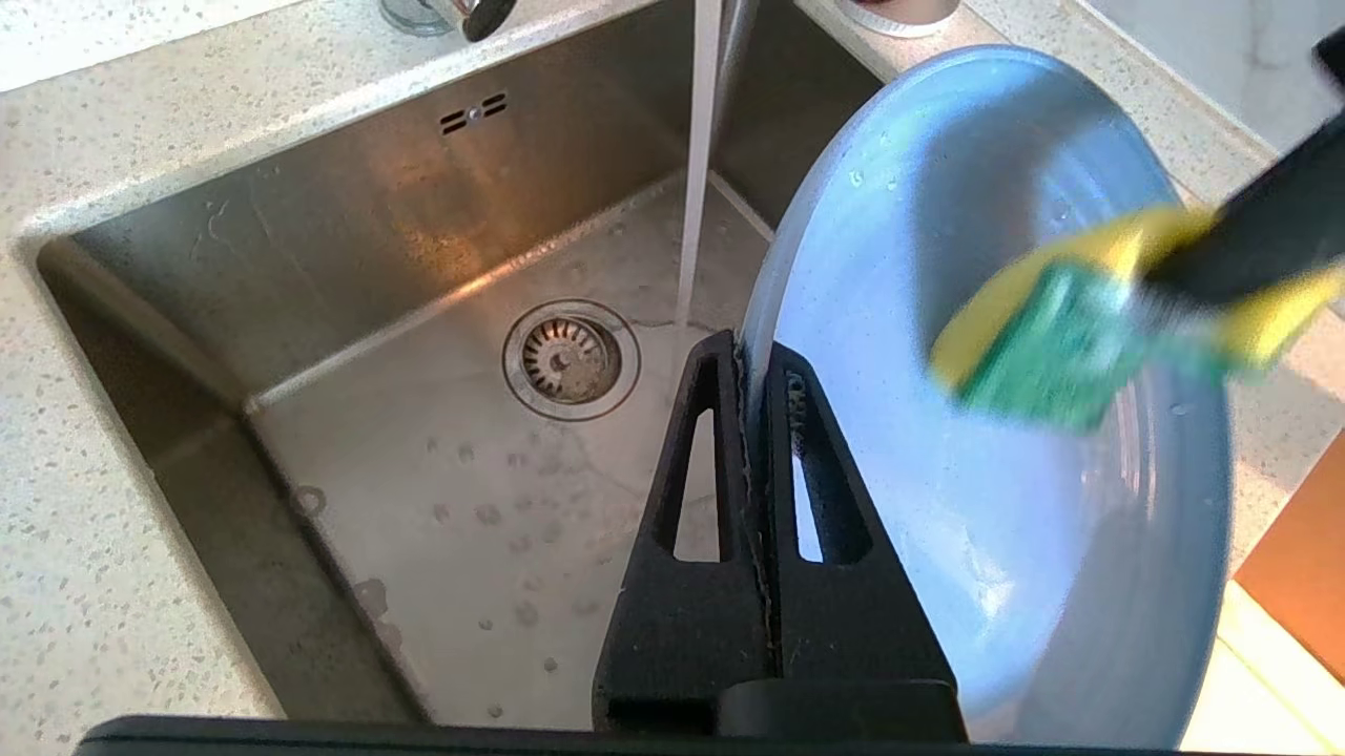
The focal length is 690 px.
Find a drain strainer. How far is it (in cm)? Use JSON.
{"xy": [572, 350], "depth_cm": 61.4}
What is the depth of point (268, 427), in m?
0.553
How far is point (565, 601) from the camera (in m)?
0.516
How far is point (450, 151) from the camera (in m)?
0.494
